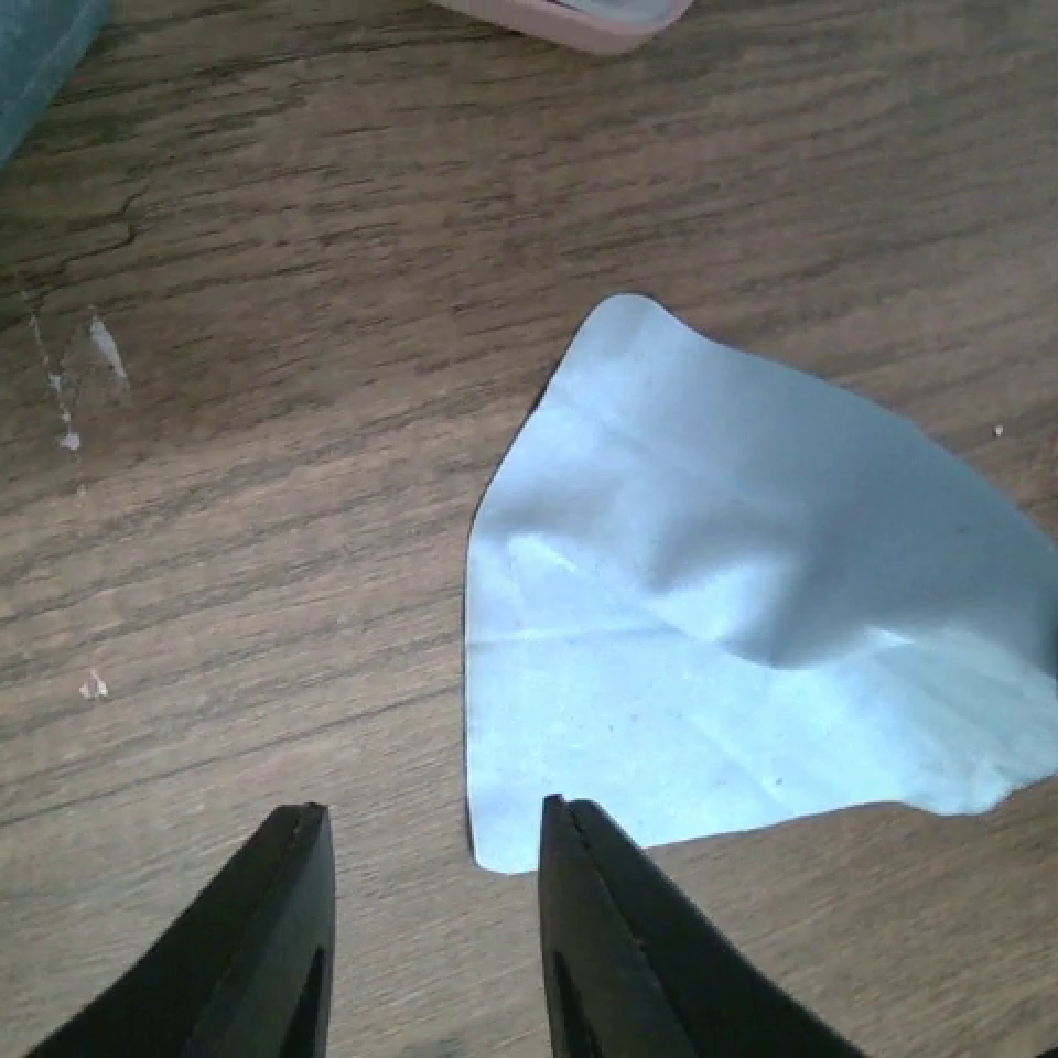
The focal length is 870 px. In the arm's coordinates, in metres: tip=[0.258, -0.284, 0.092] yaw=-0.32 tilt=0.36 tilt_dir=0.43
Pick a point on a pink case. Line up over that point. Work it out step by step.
Pink case: pixel (602, 38)
Where the gripper would land: (326, 632)
Offset right in the image ≈ 0.051 m
Offset up in the image ≈ 0.110 m
Image right, in the arm's axes = (cos(yaw), sin(yaw)) = (cos(-0.32), sin(-0.32)) = (0.949, -0.315)
Image up, in the arm's axes = (-sin(yaw), cos(yaw)) = (0.315, 0.949)
Move = offset right * image right + offset up * image up = 0.051 * (0.949, -0.315) + 0.110 * (0.315, 0.949) = (0.083, 0.088) m
Goal = tip + move = (0.258, -0.284) + (0.083, 0.088) = (0.341, -0.196) m
Length of the move = sqrt(0.083^2 + 0.088^2) = 0.121 m
Already lined up (within 0.02 m)? 0.121 >= 0.02, so no
